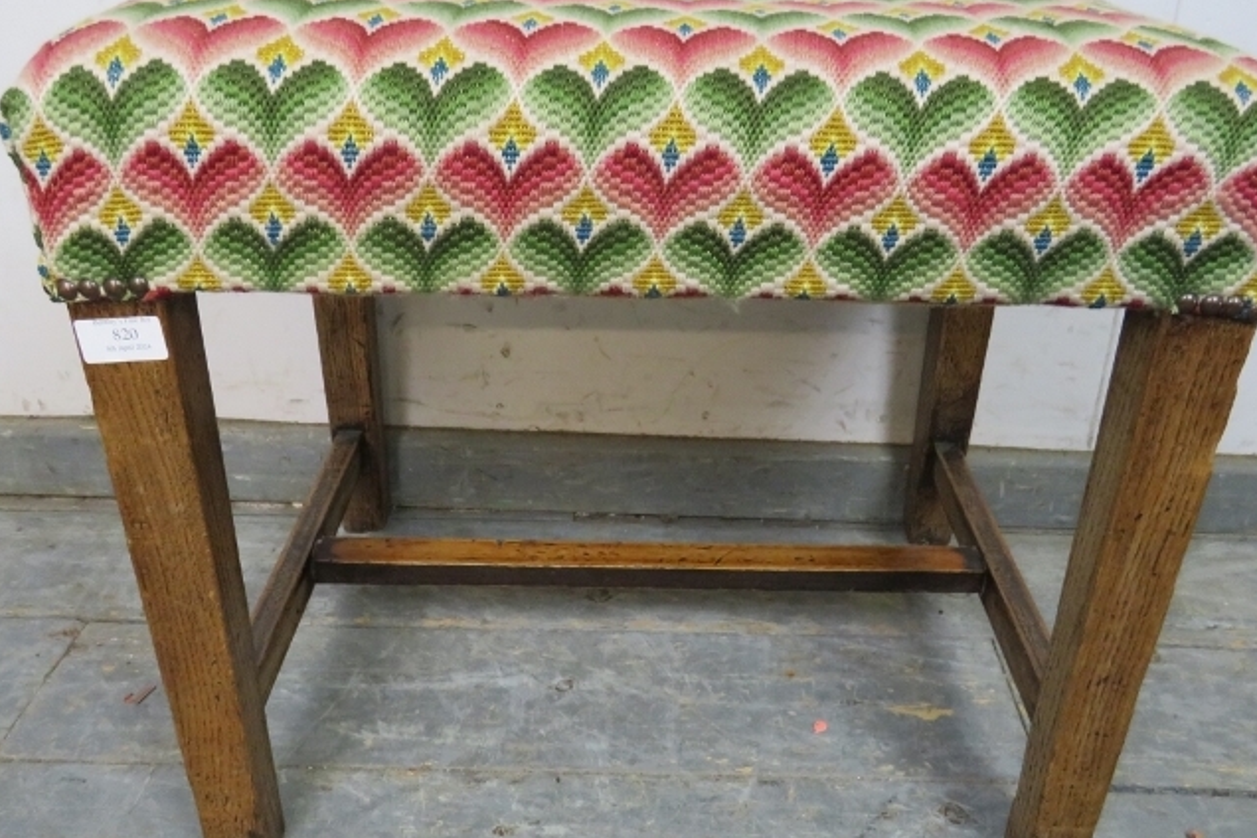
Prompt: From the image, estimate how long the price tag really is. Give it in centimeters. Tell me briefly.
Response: Roughly 3.6 cm at its longest.

